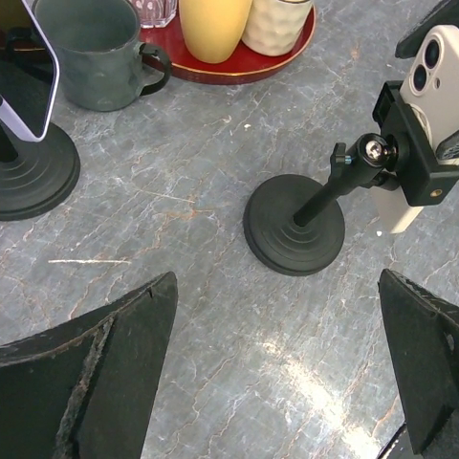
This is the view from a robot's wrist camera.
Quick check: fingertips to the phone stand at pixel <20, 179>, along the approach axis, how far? 17.1 centimeters forward.
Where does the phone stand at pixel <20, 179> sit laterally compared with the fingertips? Roughly 23.5 centimeters to the left.
